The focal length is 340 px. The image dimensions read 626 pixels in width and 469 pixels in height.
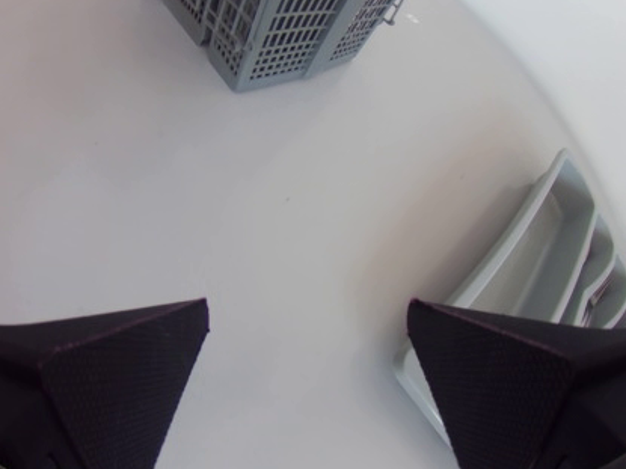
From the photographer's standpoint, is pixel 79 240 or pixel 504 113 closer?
pixel 79 240

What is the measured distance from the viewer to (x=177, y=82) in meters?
0.229

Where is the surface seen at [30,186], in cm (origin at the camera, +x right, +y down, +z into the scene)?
(-18.1, -2.9, 16.4)

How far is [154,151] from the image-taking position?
205mm

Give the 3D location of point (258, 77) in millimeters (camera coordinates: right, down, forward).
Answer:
(-40, -116, 234)

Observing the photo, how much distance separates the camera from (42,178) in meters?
0.168

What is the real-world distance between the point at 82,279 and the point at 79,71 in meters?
0.165

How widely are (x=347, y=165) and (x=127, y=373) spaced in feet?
0.746

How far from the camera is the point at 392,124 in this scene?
298 mm

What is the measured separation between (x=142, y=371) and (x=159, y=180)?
0.163 meters

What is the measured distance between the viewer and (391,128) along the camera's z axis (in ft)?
0.966

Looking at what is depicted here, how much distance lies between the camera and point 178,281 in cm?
18.5

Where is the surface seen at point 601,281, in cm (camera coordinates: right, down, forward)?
(34.4, 6.1, 30.0)

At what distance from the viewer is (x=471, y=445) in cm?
6.4

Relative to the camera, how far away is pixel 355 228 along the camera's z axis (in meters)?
0.242

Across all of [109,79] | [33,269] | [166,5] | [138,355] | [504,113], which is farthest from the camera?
[504,113]

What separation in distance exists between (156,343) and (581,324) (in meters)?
0.434

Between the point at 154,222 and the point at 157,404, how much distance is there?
0.143 meters

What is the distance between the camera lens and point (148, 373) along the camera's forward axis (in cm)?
6.6

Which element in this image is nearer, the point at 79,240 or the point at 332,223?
the point at 79,240

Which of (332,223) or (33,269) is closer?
(33,269)

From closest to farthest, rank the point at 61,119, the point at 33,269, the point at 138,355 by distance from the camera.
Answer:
the point at 138,355
the point at 33,269
the point at 61,119

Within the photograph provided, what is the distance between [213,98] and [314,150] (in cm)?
8.7
